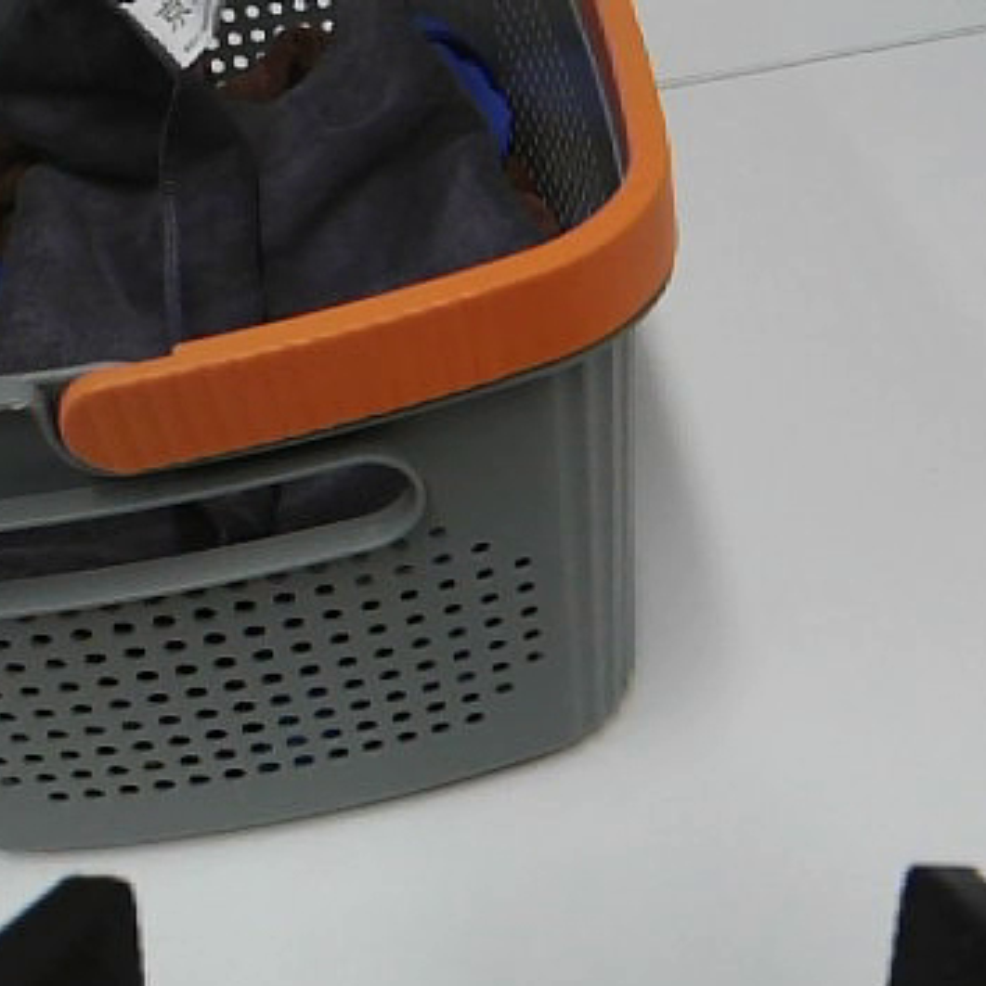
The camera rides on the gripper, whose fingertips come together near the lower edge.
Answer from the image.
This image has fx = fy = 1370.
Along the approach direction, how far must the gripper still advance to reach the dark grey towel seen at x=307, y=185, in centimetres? roughly 42.5 centimetres
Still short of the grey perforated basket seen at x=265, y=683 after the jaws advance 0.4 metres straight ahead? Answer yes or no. no
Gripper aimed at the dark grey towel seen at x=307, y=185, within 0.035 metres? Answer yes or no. no
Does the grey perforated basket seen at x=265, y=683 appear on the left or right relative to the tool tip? left
